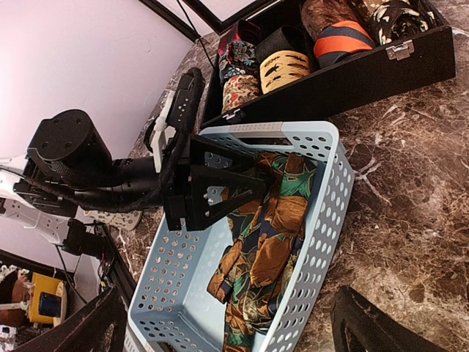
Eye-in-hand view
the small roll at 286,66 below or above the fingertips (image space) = Above
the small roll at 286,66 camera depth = 29.1 centimetres
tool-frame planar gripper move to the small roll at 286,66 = Right 7.2 centimetres; up 8.7 centimetres
